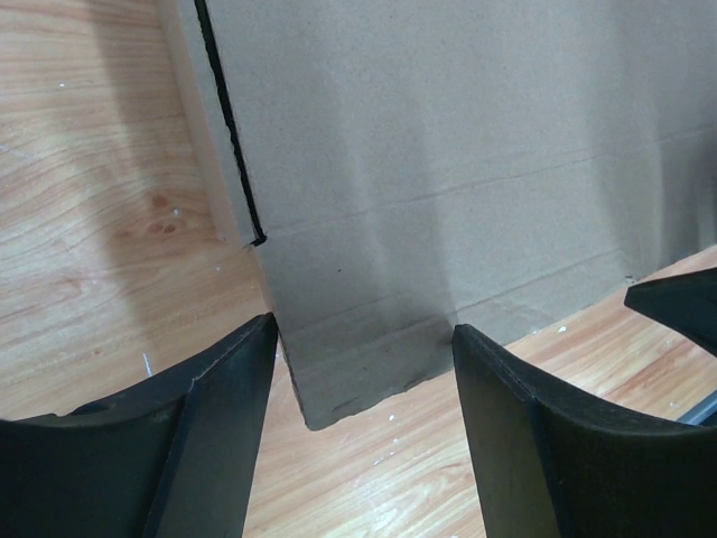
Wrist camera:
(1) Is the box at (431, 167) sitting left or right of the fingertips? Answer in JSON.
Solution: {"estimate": "right"}
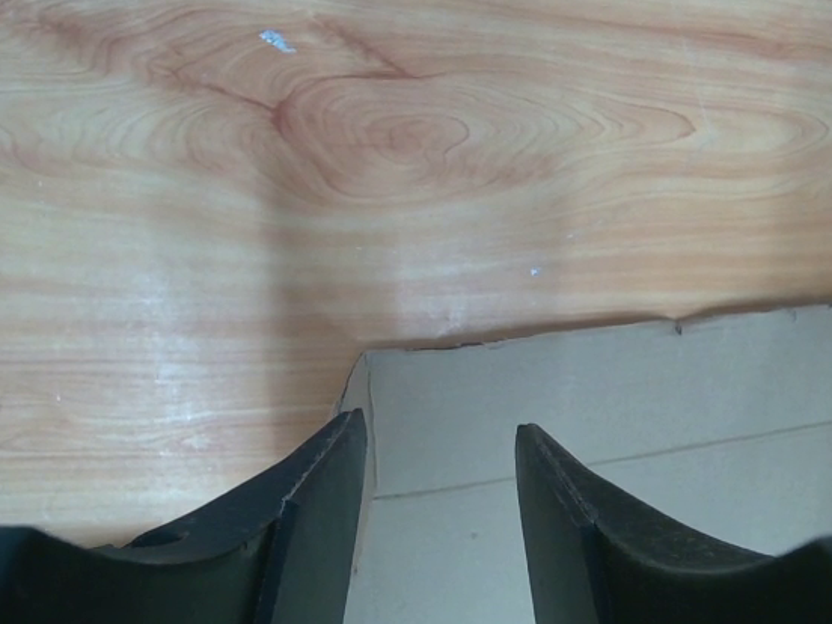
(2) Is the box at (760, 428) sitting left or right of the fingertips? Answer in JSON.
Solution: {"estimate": "right"}
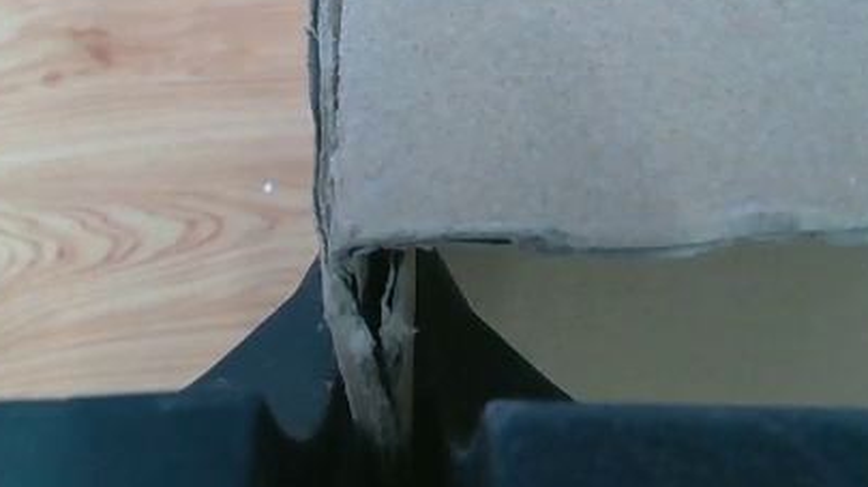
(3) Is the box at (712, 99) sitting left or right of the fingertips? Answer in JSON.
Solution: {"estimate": "right"}
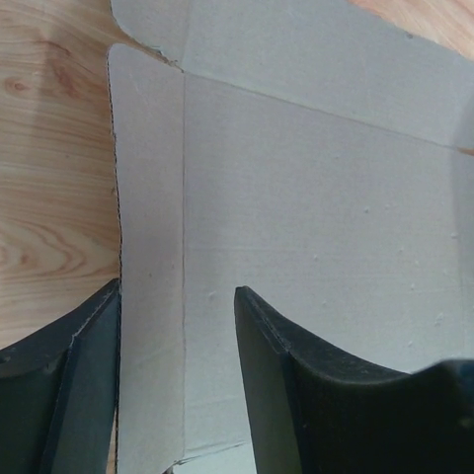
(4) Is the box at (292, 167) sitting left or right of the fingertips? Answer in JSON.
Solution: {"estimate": "right"}
